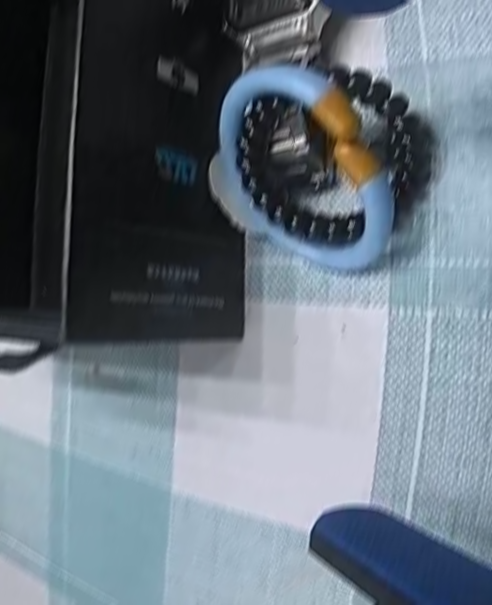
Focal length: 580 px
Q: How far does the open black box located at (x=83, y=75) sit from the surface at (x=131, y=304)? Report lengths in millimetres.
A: 59 mm.
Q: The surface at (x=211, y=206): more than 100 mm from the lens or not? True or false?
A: True.
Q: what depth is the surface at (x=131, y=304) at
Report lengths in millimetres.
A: 145 mm.
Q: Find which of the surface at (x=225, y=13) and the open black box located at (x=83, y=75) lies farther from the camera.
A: The surface at (x=225, y=13).
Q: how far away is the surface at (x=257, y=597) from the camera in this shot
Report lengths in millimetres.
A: 178 mm.
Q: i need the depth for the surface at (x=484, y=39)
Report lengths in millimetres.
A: 142 mm.
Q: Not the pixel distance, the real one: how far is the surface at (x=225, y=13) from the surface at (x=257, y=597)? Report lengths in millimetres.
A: 194 mm.
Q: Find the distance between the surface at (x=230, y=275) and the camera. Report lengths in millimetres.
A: 181 mm.
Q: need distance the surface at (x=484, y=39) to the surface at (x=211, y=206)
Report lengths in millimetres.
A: 96 mm.
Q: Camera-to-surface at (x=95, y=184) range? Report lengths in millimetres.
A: 134 mm.
